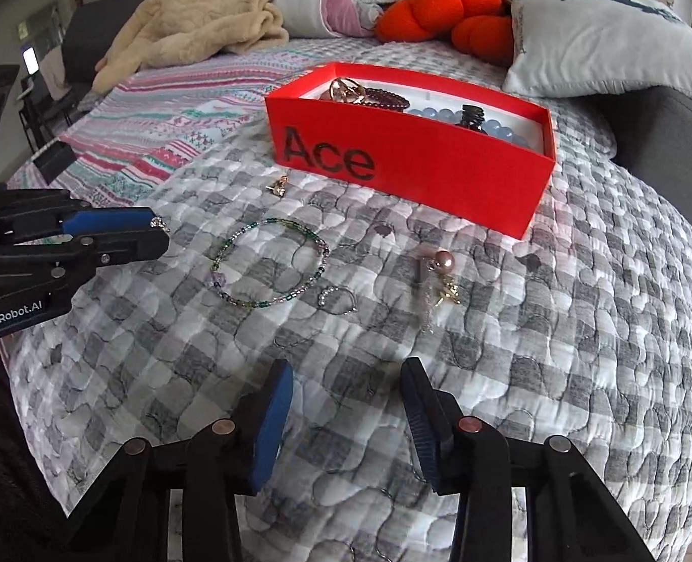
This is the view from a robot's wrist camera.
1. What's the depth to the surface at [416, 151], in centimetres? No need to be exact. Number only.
16
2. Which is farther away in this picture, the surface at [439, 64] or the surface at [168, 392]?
surface at [439, 64]
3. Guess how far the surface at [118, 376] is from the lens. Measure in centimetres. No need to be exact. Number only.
12
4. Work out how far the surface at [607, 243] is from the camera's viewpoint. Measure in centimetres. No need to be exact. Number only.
16
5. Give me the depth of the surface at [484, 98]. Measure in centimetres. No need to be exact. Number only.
19
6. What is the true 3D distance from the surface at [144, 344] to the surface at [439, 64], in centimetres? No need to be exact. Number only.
58
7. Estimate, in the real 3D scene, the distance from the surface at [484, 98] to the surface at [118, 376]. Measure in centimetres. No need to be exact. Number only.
29
